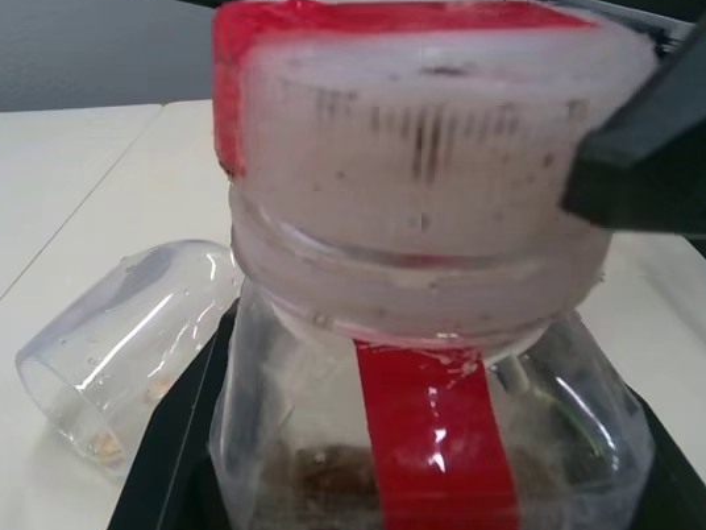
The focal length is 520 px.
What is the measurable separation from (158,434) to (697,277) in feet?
1.04

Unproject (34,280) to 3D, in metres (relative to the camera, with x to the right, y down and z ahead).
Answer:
(-0.197, 0.010, 0.314)

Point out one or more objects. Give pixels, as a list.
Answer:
- wine glass [128,347]

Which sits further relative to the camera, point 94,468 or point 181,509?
point 94,468

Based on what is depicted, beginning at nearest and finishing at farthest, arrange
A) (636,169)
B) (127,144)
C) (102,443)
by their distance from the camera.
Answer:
(636,169) < (102,443) < (127,144)

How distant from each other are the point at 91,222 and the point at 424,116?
365 mm

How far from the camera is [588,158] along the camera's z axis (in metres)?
0.06

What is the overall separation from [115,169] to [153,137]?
0.07 m

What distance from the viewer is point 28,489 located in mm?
199

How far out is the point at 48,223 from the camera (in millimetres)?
371

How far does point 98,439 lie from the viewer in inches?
7.25

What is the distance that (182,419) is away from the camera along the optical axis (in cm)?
6.4

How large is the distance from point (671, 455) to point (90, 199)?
1.365 ft

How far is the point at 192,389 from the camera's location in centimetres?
6.8

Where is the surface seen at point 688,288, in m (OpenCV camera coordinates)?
(0.184, 0.013, 0.289)

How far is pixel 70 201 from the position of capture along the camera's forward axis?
1.295 ft

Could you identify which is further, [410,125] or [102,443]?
[102,443]

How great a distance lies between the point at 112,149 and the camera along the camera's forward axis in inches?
18.48
